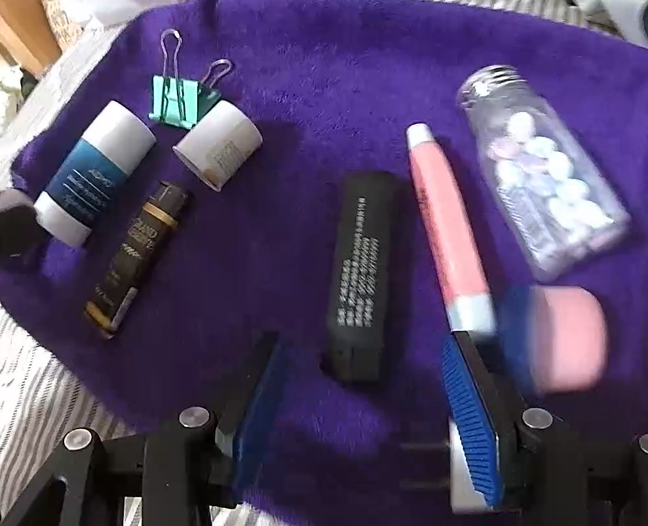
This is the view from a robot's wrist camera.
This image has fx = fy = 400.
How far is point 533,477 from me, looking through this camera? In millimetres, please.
It's about 60mm away.

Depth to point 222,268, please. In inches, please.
6.5in, roughly.

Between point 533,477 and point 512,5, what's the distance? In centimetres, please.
roughly 25.1cm

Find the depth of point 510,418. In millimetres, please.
74mm or so.

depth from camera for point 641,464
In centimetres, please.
5.3cm from the camera.

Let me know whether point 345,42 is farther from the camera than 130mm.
yes

